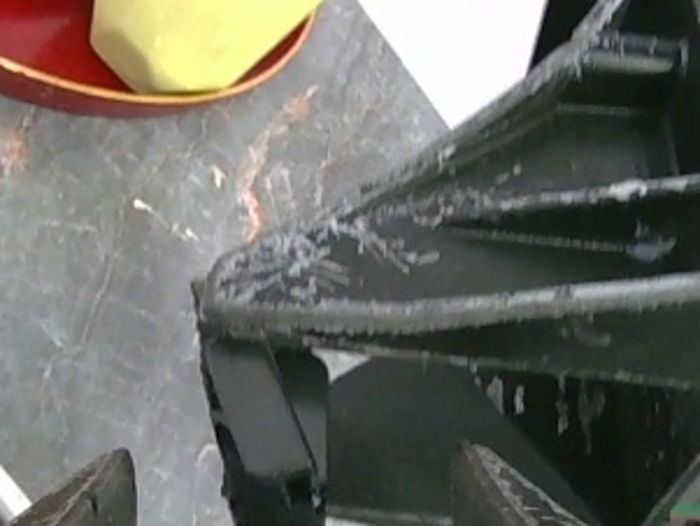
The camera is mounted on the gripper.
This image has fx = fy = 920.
From the camera's point of view, which is nearer: pixel <315, 333> or pixel <10, 252>?
Pixel <315, 333>

Give me the range from the camera to pixel <256, 410>.
Approximately 5.2 inches

Judge whether pixel <247, 57> lies more than 30 inches away from the camera. Answer yes or no.
No

What is the depth value of pixel <212, 461>?
Approximately 13.7 inches

From this vantage point, how far off is pixel <366, 243>?
Approximately 5.6 inches

I'd like the distance from the camera to pixel <170, 455>.
Approximately 13.3 inches

